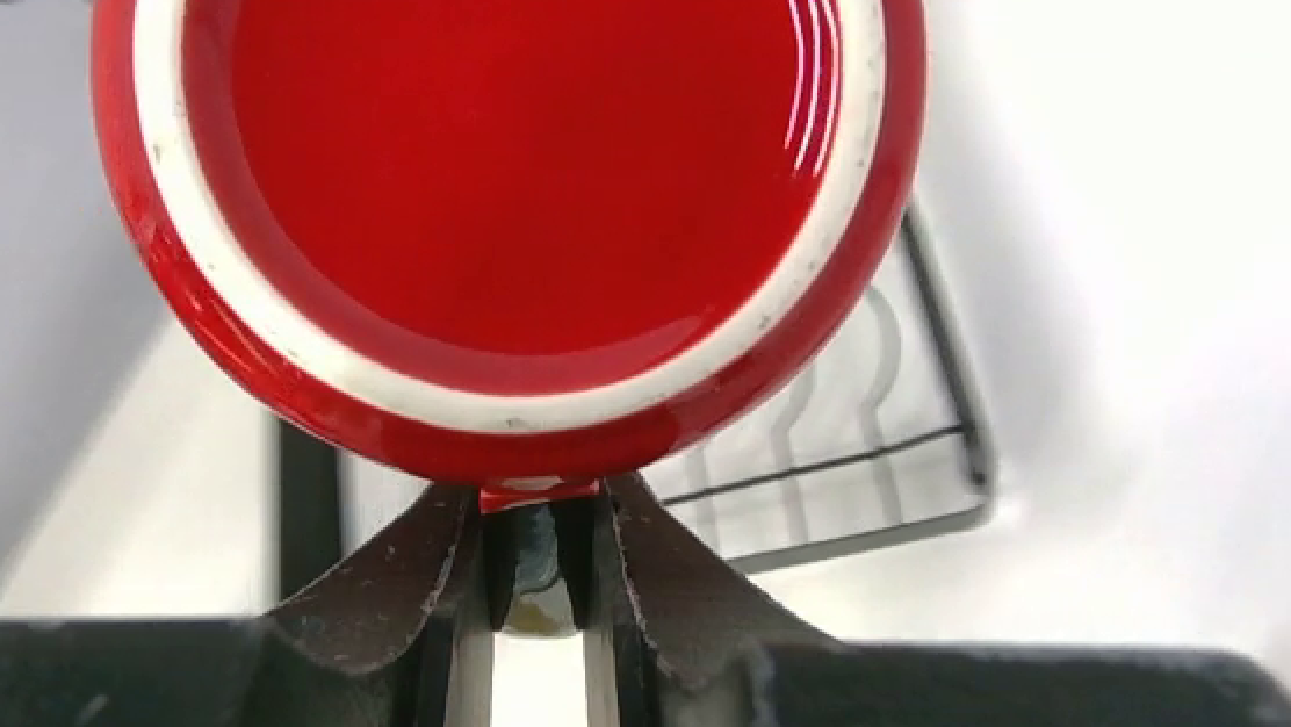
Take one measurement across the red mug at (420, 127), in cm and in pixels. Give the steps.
Physical span ≈ 8.0 cm
Edge pixels: (98, 127), (918, 127)
Span in the image = 918 − 98 = 820 px
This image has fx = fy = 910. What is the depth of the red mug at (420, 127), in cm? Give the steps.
Depth = focal length × physical span / span in the image = 910 × 8.0 / 820 = 8.9 cm
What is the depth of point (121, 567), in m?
0.50
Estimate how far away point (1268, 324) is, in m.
0.33
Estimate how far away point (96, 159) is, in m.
0.55
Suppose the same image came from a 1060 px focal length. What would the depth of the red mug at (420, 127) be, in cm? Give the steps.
Depth = focal length × physical span / span in the image = 1060 × 8.0 / 820 = 10.3 cm
